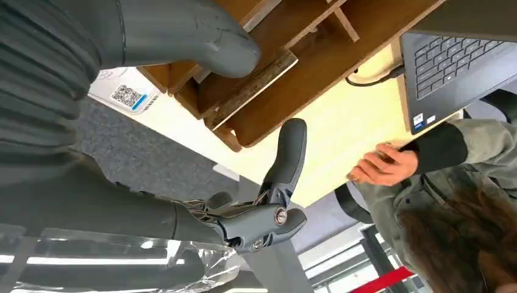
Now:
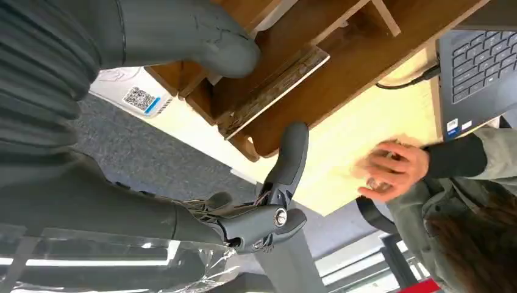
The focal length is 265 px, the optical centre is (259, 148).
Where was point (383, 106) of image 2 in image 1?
[356, 102]
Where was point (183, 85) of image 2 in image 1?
[172, 83]
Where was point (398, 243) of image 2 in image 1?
[376, 235]
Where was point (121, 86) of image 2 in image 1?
[109, 84]
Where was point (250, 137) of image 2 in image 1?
[233, 130]
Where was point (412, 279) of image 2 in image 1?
[389, 269]
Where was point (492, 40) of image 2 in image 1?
[448, 43]
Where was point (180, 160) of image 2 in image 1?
[161, 159]
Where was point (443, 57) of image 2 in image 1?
[407, 57]
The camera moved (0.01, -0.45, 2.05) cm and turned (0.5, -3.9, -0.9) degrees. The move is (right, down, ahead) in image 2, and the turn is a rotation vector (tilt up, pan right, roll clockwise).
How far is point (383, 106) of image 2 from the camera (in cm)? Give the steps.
In image 1: (356, 102)
Lens distortion: small
With the camera's turn undone = (356, 102) rotated by (-0.5, 3.9, 0.9) degrees = (378, 105)
Disparity in x = 378 - 383 = -5 px, too small to triangulate
Estimated depth ≈ 36.6 cm
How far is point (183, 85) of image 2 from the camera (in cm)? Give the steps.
In image 1: (172, 83)
Lens distortion: small
With the camera's turn undone = (172, 83) rotated by (-0.5, 3.9, 0.9) degrees = (193, 85)
Disparity in x = 193 - 183 = 10 px
Pixels from centre = 193 - 259 = -66 px
Depth = (focal length · move right - pixels from centre · move ahead) / disparity = (265 · 0.01 - (-66) · 2.05) / 10 = (2.65 - (-135.3)) / 10 = 137.95 / 10 = 13.8 cm
